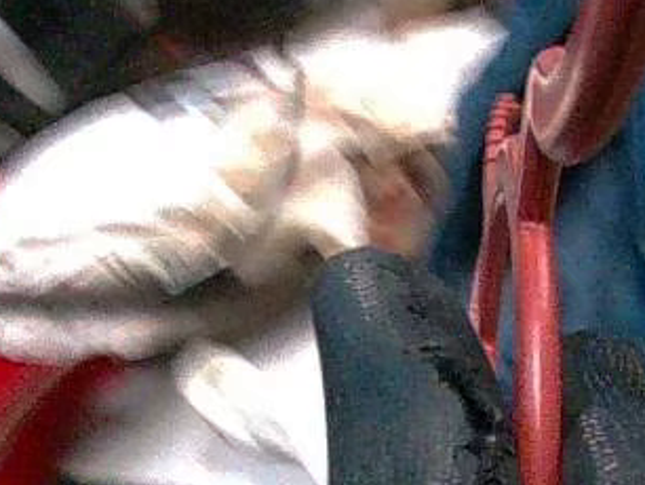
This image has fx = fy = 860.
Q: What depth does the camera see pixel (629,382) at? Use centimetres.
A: 7.4 cm
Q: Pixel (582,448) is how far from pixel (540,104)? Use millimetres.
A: 30 mm
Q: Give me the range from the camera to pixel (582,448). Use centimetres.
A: 6.7 cm
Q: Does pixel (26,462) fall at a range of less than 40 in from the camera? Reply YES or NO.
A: YES
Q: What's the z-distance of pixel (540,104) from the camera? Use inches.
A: 2.9 in
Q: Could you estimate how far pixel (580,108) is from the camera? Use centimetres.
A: 6.5 cm
